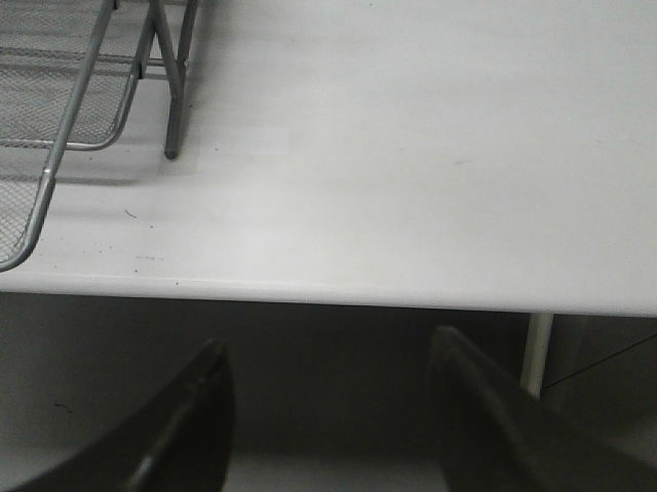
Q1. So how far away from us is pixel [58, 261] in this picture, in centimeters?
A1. Approx. 37.3 cm.

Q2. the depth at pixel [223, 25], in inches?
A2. Approx. 19.4 in.

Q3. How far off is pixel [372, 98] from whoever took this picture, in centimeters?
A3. Approx. 46.0 cm.

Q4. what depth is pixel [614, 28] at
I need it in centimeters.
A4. Approx. 51.7 cm.

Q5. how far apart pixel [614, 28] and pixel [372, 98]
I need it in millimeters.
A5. Approx. 271 mm.

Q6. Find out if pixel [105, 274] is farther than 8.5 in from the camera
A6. Yes.

